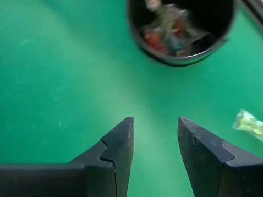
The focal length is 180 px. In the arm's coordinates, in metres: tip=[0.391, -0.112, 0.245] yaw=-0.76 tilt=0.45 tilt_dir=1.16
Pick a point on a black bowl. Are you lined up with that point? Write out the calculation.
Black bowl: pixel (180, 24)
Going straight down, the gripper lands at: (169, 114)
Error right in the image ~ 0.021 m
Error up in the image ~ 0.166 m
Image right, in the arm's axes = (cos(yaw), sin(yaw)) = (cos(-0.76), sin(-0.76)) = (0.725, -0.689)
Image up, in the arm's axes = (-sin(yaw), cos(yaw)) = (0.689, 0.725)
Move = error right * image right + error up * image up = 0.021 * (0.725, -0.689) + 0.166 * (0.689, 0.725) = (0.130, 0.106) m
Target = tip + move = (0.391, -0.112) + (0.130, 0.106) = (0.521, -0.006) m
Distance to move = sqrt(0.130**2 + 0.106**2) = 0.168 m
Lined up (within 0.02 m)? 0.168 >= 0.02, so no
